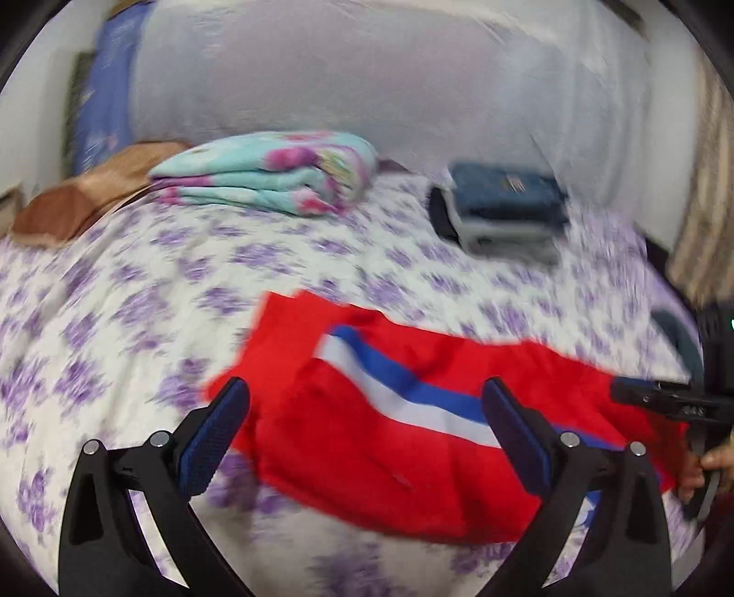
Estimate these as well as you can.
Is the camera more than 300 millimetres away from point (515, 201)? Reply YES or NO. YES
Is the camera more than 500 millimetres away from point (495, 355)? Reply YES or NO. NO
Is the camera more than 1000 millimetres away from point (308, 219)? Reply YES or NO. NO
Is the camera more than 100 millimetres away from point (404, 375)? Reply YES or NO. YES
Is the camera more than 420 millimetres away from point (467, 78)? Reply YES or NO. YES
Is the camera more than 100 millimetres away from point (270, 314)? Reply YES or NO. YES
